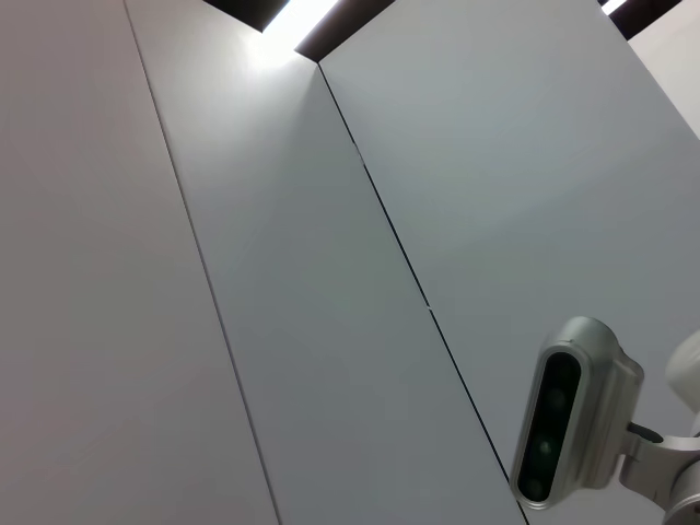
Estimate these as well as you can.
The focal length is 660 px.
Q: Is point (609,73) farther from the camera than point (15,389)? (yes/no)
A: Yes.
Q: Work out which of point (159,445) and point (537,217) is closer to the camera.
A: The nearer one is point (159,445).
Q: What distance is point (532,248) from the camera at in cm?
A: Roughly 87.5 cm from the viewpoint.
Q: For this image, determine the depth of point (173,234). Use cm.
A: Estimated at 59.6 cm.
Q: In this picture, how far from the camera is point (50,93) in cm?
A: Approximately 56.0 cm.
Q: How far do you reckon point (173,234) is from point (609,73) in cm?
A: Somewhere around 59.4 cm.
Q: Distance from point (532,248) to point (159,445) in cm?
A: I'd say 56.9 cm.
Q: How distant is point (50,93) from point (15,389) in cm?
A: About 26.7 cm, straight-line.
